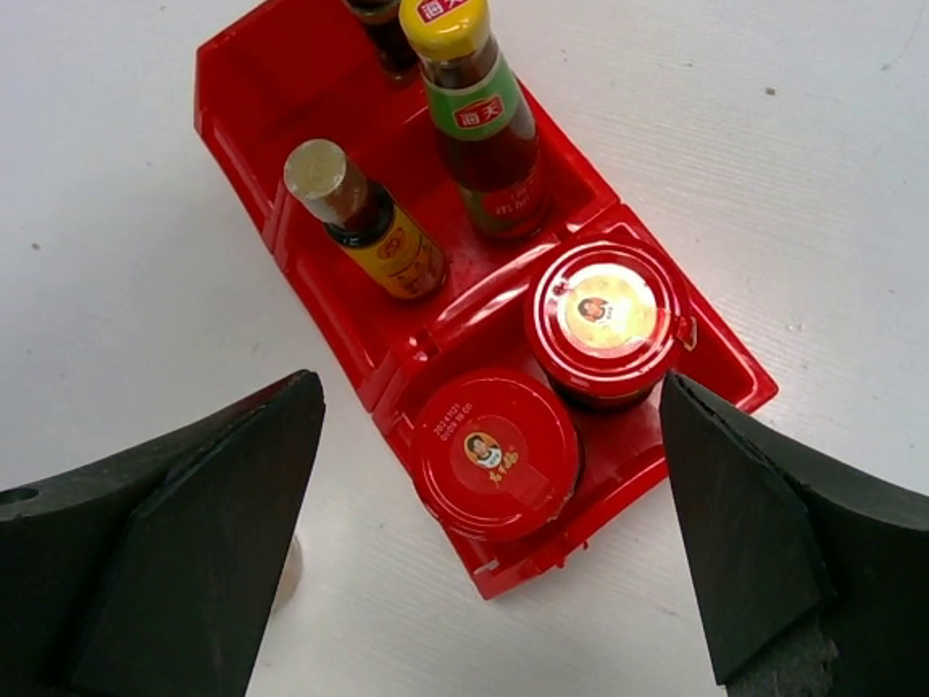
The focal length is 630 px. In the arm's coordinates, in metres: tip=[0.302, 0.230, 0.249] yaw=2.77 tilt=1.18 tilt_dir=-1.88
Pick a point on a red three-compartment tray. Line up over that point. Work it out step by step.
Red three-compartment tray: pixel (287, 76)
Going straight down, the gripper lands at: (538, 435)
Gap right in the picture ≈ -0.182 m
Gap up in the picture ≈ 0.253 m
Picture right, in the arm's axes = (cos(yaw), sin(yaw)) = (cos(2.77), sin(2.77)) = (-0.932, 0.363)
Picture up, in the arm's axes = (-sin(yaw), cos(yaw)) = (-0.363, -0.932)
Move = gap right × picture right + gap up × picture up = -0.182 × (-0.932, 0.363) + 0.253 × (-0.363, -0.932) = (0.078, -0.302) m
Goal = tip + move = (0.302, 0.230) + (0.078, -0.302) = (0.380, -0.072) m
Distance to move = √(0.078² + (-0.302)²) = 0.312 m
Lined up already (within 0.02 m)? 0.312 ≥ 0.02, so no
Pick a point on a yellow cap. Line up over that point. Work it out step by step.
Yellow cap: pixel (445, 18)
Going straight down, the gripper lands at: (538, 435)
Gap right in the picture ≈ -0.026 m
Gap up in the picture ≈ 0.143 m
Picture right, in the arm's axes = (cos(yaw), sin(yaw)) = (cos(2.77), sin(2.77)) = (-0.932, 0.363)
Picture up, in the arm's axes = (-sin(yaw), cos(yaw)) = (-0.363, -0.932)
Move = gap right × picture right + gap up × picture up = -0.026 × (-0.932, 0.363) + 0.143 × (-0.363, -0.932) = (-0.028, -0.143) m
Goal = tip + move = (0.302, 0.230) + (-0.028, -0.143) = (0.274, 0.087) m
Distance to move = √((-0.028)² + (-0.143)²) = 0.146 m
Lined up already (within 0.02 m)? 0.146 ≥ 0.02, so no
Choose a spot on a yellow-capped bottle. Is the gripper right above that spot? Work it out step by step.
Yellow-capped bottle: pixel (481, 115)
Going straight down, the gripper lands at: (538, 435)
Gap right in the picture ≈ -0.023 m
Gap up in the picture ≈ 0.136 m
Picture right, in the arm's axes = (cos(yaw), sin(yaw)) = (cos(2.77), sin(2.77)) = (-0.932, 0.363)
Picture up, in the arm's axes = (-sin(yaw), cos(yaw)) = (-0.363, -0.932)
Move = gap right × picture right + gap up × picture up = -0.023 × (-0.932, 0.363) + 0.136 × (-0.363, -0.932) = (-0.028, -0.135) m
Goal = tip + move = (0.302, 0.230) + (-0.028, -0.135) = (0.274, 0.095) m
Distance to move = √((-0.028)² + (-0.135)²) = 0.138 m
Lined up (within 0.02 m)? 0.138 ≥ 0.02, so no
